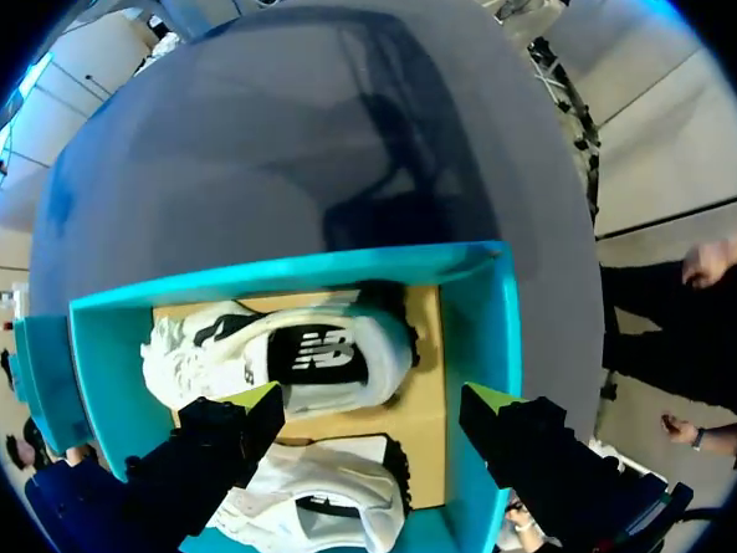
**Question:** If you stretched a string from the point at (576,372) straight to the point at (585,307), how long would it be in millimetres?
**Answer:** They're about 84mm apart.

**Question:** Distance of the point at (165,205) from camera < 500mm? Answer yes or no.
**Answer:** yes

**Question:** From this vantage point, how far off is the point at (585,307) in millimetres?
**Answer:** It's roughly 249mm from the lens.

**Question:** What depth does the camera see the point at (465,502) at in millimetres?
**Answer:** Somewhere near 159mm.

**Question:** How far does the point at (266,259) lie from the point of view of this shot in millimetres?
**Answer:** Its depth is about 265mm.

**Question:** Where along the depth axis is the point at (296,246), counting from the camera in millimetres?
**Answer:** Roughly 265mm.

